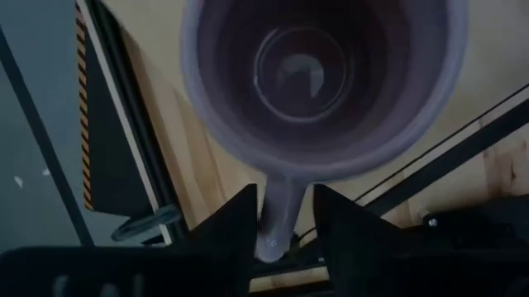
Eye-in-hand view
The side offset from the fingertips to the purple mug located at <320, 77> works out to 17 millimetres right.
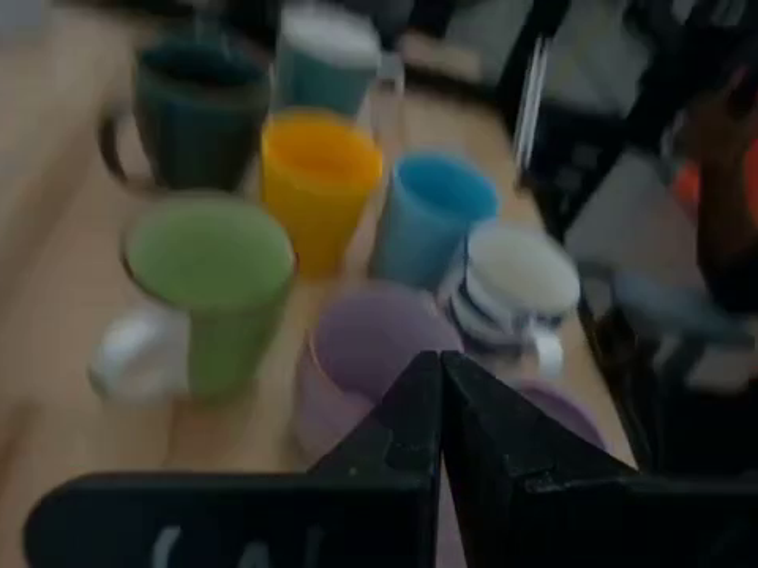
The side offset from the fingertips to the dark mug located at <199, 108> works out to 145 millimetres left.
